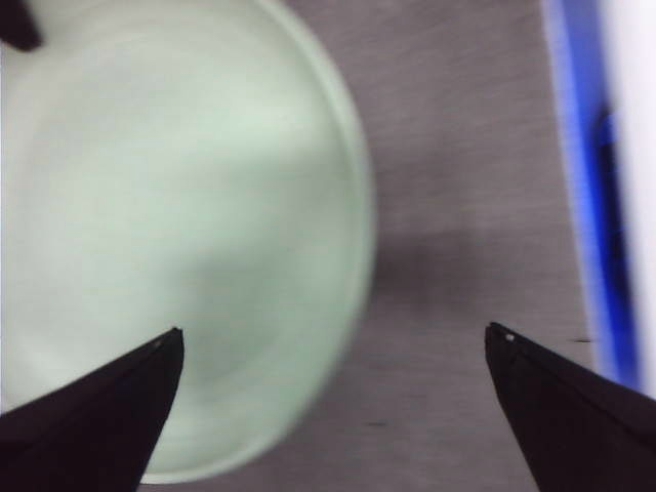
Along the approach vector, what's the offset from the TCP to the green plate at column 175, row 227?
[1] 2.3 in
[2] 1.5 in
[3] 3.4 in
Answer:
3
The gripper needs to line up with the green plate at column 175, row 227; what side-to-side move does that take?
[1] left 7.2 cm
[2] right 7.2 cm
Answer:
1
